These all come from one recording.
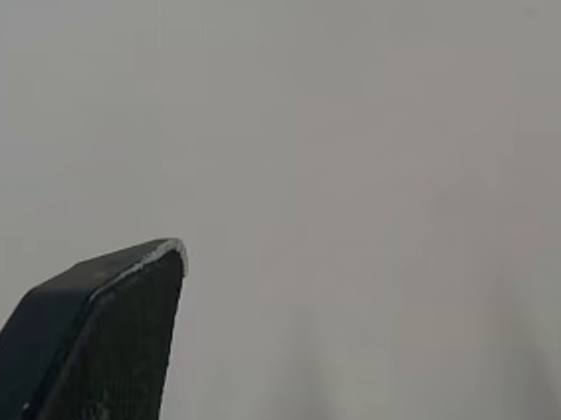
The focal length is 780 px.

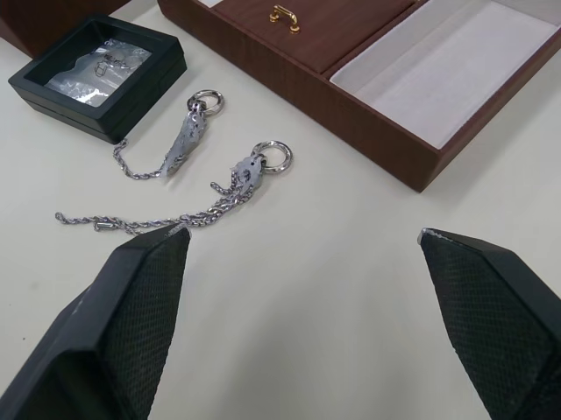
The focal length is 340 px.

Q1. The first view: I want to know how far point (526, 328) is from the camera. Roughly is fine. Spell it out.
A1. one hundred forty-two millimetres

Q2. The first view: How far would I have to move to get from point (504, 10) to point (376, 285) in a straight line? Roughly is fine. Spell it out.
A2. eighty-one millimetres

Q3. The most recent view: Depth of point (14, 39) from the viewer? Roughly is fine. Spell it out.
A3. two hundred eleven millimetres

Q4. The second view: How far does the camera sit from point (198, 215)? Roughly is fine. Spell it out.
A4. one hundred fifty-nine millimetres

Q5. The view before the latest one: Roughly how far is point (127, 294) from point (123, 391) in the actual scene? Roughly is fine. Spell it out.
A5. ten millimetres

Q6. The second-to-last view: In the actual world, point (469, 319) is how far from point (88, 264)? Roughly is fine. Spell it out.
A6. seventy-nine millimetres

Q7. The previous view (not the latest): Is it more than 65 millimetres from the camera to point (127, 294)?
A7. yes

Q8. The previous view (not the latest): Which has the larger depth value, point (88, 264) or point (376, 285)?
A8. point (376, 285)

